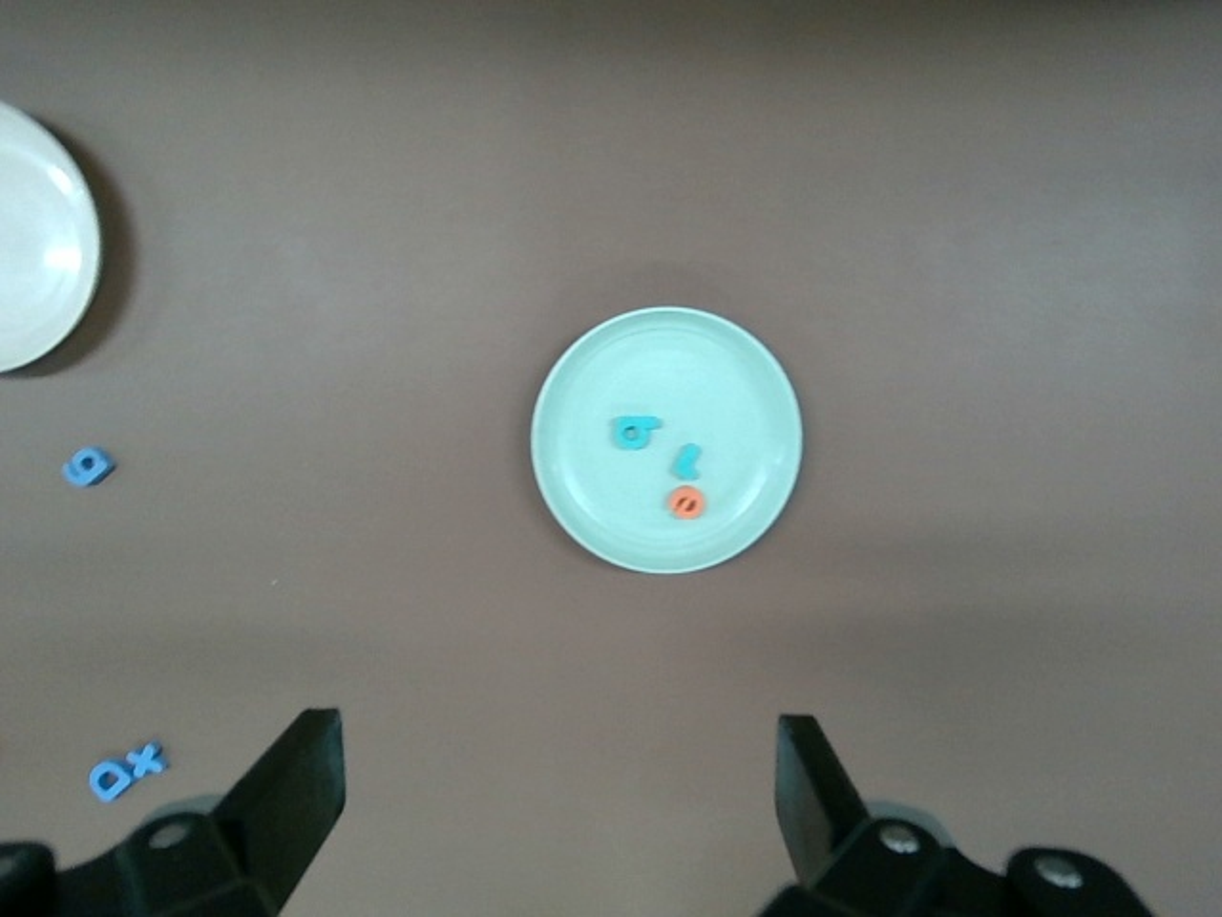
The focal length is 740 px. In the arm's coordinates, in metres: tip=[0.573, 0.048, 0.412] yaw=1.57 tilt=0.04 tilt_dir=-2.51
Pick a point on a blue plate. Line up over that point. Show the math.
Blue plate: at (669, 400)
Spot straight below the gripper: (610, 495)
Offset right in the image ≈ 0.046 m
Offset up in the image ≈ 0.072 m
Image right, in the arm's axes = (cos(yaw), sin(yaw)) = (cos(1.57), sin(1.57)) = (0.001, 1.000)
Image up, in the arm's axes = (-sin(yaw), cos(yaw)) = (-1.000, 0.001)
Move = offset right × image right + offset up × image up = 0.046 × (0.001, 1.000) + 0.072 × (-1.000, 0.001) = (-0.072, 0.046) m
New position = tip + move = (0.573, 0.048) + (-0.072, 0.046) = (0.501, 0.094) m
Length of the move = √((-0.072)² + 0.046²) = 0.085 m
Lined up before the move (within 0.02 m)? 0.085 ≥ 0.02, so no
